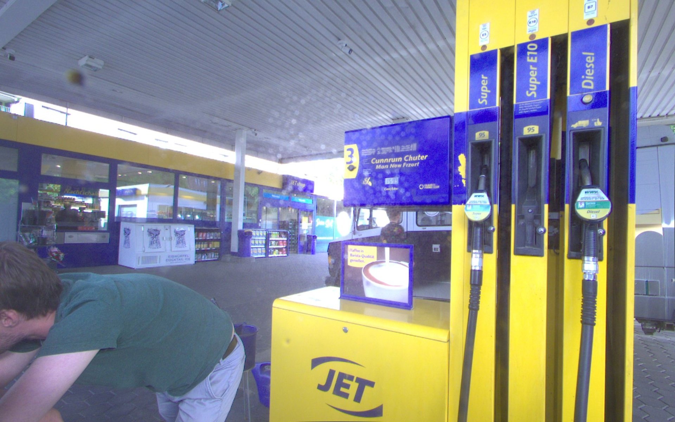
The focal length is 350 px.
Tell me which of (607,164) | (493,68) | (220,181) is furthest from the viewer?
(220,181)

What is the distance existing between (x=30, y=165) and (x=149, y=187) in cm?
749

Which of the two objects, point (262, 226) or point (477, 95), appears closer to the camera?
point (477, 95)

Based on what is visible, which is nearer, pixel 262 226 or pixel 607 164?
pixel 607 164

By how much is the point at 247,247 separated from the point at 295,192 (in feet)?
16.0

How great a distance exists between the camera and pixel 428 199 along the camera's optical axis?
1245mm

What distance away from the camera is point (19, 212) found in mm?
8020

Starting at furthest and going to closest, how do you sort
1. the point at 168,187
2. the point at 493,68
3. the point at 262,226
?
the point at 168,187
the point at 262,226
the point at 493,68

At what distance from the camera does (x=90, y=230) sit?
30.4ft

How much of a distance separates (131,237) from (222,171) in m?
4.12

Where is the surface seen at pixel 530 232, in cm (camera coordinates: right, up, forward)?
(69, -5, 123)

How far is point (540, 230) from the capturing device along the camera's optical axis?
4.16 feet

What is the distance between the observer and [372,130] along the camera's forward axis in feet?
4.56

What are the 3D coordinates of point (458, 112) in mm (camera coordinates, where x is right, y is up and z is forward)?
(413, 347, 1185)

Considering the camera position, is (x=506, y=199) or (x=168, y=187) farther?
(x=168, y=187)

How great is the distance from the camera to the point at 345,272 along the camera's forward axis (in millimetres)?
6938

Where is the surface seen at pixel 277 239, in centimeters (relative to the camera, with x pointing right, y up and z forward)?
(-255, -89, 1463)

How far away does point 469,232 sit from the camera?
138 centimetres

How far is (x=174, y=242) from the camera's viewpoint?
10.3 meters

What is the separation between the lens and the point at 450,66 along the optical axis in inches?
45.9

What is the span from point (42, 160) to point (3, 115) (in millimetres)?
1125

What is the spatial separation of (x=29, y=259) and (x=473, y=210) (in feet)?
30.1

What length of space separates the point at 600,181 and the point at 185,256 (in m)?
11.1
